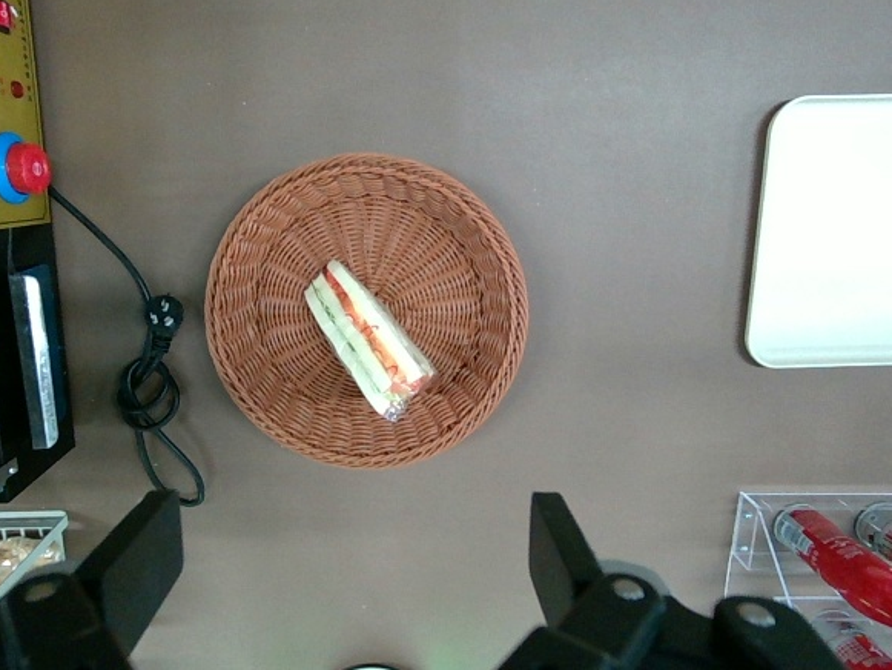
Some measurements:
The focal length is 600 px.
- gripper move to the reddish-brown wicker basket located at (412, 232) (L/R, U/D, F/B) (centimeters; positive means right and down and forward): 2.1, -5.7, 41.2
